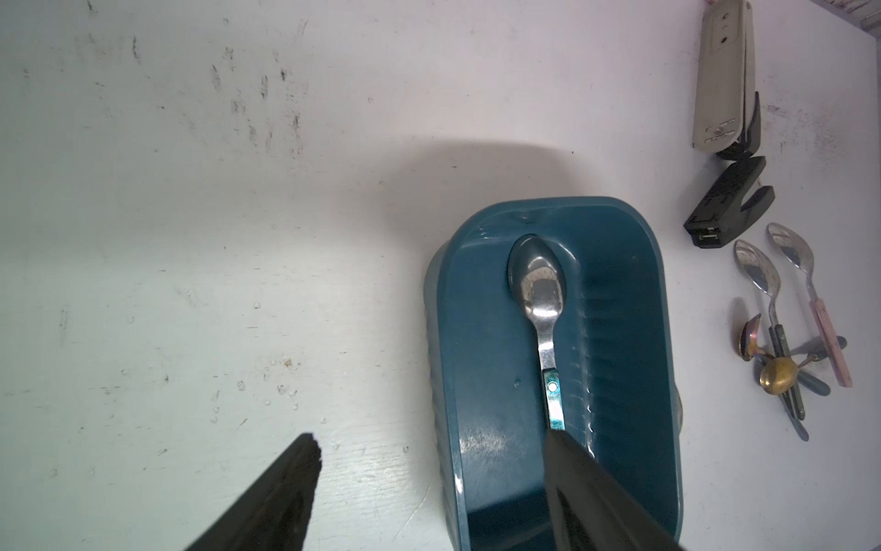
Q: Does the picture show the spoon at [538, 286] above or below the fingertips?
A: above
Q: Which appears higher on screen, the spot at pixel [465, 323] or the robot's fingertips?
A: the spot at pixel [465, 323]
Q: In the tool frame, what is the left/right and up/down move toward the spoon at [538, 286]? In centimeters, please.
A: right: 7.7 centimeters, down: 2.5 centimeters
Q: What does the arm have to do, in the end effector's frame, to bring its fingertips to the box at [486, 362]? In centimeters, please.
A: right: 3.8 centimeters, down: 7.5 centimeters, forward: 11.8 centimeters
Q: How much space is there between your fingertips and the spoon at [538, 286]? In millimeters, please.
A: 161 millimeters
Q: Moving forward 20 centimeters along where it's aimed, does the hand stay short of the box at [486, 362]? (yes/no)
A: no
